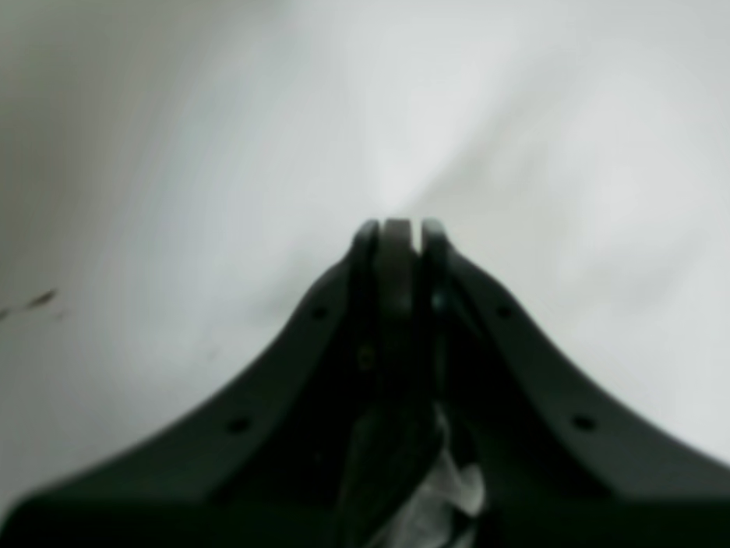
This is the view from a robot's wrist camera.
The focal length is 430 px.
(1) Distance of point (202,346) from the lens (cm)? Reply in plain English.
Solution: Relative to the camera, point (202,346) sits at a depth of 19.3 cm.
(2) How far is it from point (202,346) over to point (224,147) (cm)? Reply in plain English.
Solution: The direct distance between point (202,346) and point (224,147) works out to 9.1 cm.
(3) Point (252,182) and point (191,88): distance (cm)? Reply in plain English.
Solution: The straight-line distance between point (252,182) and point (191,88) is 5.0 cm.
